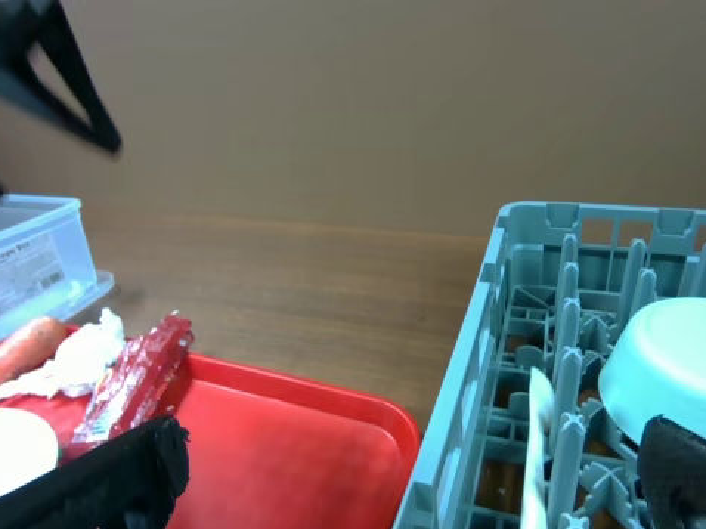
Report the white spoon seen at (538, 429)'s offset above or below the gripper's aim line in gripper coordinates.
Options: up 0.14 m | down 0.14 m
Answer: down 0.14 m
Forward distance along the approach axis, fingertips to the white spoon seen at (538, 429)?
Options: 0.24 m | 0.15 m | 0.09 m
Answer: 0.15 m
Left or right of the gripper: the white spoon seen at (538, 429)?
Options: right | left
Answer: right
